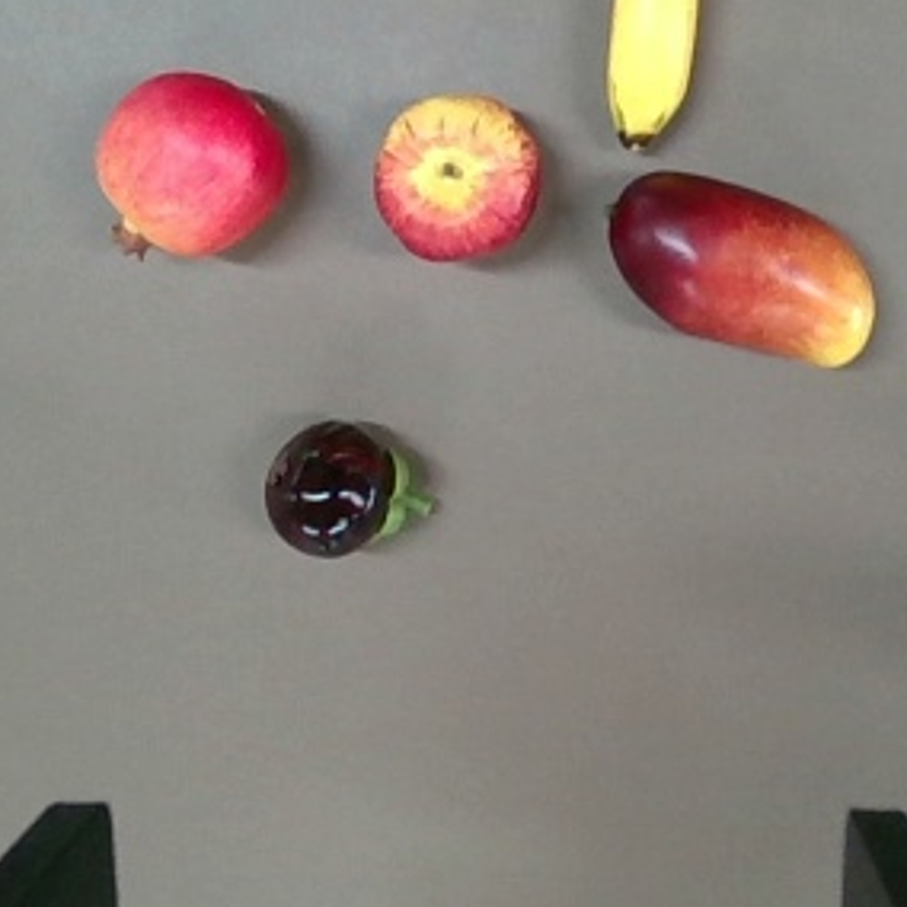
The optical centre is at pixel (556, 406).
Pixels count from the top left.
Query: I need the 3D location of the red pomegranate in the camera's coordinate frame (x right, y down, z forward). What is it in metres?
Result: (-0.151, -0.102, 0.516)
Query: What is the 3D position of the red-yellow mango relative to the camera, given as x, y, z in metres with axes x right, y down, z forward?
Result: (0.076, -0.058, 0.516)
